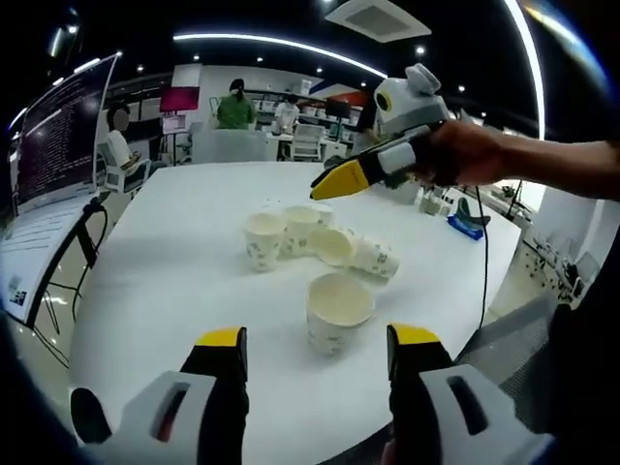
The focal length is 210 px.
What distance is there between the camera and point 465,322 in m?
0.29

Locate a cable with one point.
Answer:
(486, 262)

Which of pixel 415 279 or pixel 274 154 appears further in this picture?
pixel 274 154

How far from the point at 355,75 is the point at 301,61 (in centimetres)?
152.0

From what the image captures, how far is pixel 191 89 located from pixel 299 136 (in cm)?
178.1

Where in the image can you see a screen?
(57, 131)

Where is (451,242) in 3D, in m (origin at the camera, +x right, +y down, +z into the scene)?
(0.466, 0.032, 0.590)

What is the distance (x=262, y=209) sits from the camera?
56.9cm

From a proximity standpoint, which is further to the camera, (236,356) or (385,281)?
(385,281)

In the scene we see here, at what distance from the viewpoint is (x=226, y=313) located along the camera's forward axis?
262 mm

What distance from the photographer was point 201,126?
334.5 cm

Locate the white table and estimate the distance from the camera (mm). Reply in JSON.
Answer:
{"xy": [165, 262], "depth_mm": 317}

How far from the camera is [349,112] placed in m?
3.67

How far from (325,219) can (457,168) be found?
10.80 inches

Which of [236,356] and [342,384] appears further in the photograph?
[342,384]

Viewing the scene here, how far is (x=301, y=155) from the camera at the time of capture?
9.820ft

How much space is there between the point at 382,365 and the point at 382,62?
5.07 metres

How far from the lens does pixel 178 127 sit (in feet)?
6.54

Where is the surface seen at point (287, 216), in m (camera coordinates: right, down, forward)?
(-0.052, -0.031, 0.377)

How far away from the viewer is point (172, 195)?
577 millimetres
